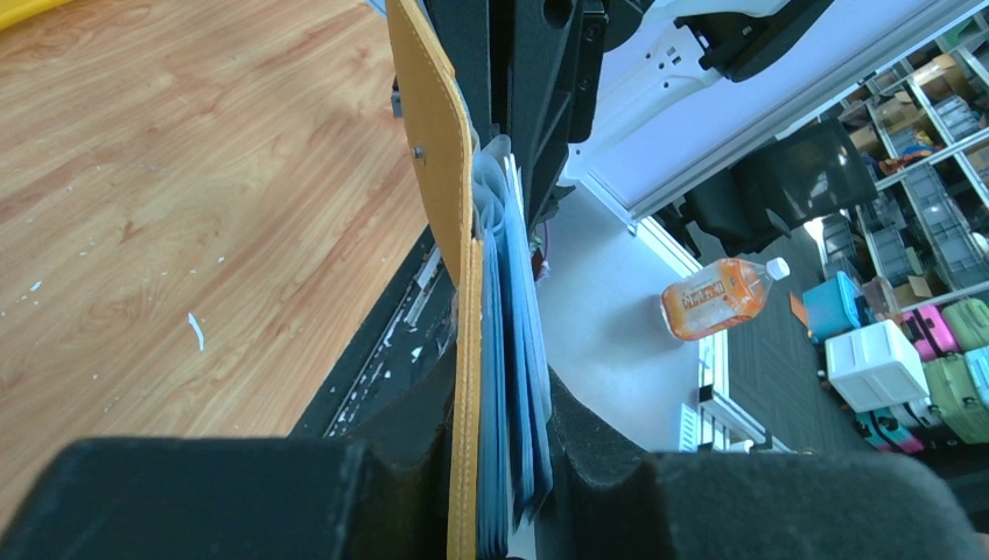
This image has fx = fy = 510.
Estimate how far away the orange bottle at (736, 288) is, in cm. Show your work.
Physical span ~ 20.4 cm
Endpoints: (664, 317), (789, 268)
Apparent span = sqrt((789 - 664)**2 + (317 - 268)**2) = 134 px
Depth = focal length * physical span / apparent span = 510 * 20.4 / 134 = 77.6 cm
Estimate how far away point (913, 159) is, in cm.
436.8
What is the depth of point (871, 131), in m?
4.899
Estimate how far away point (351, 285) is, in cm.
52.4
